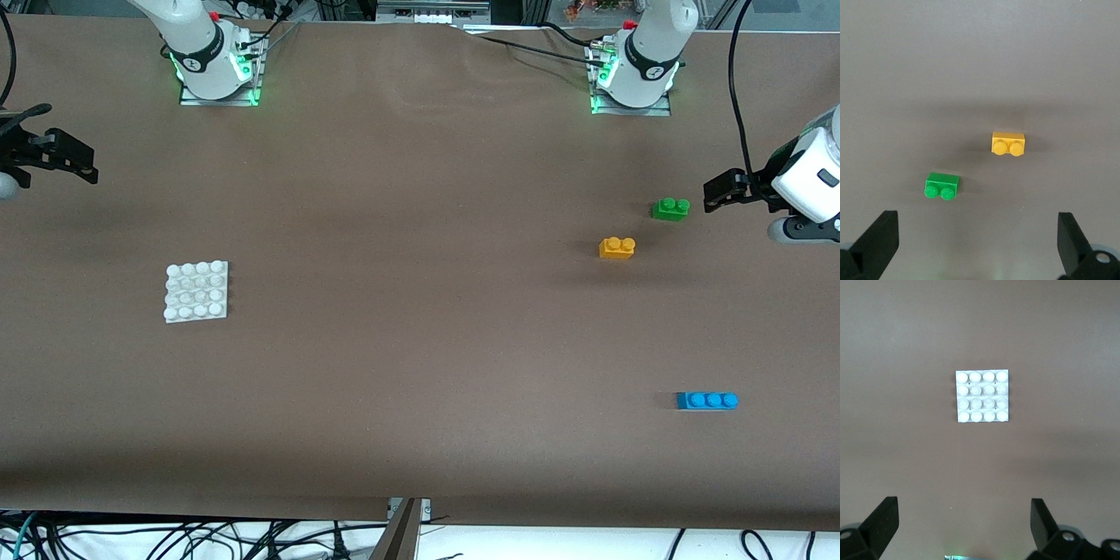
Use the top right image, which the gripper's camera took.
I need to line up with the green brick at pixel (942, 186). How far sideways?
10 cm to the left, more or less.
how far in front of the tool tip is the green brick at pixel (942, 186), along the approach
Roughly 36 cm.
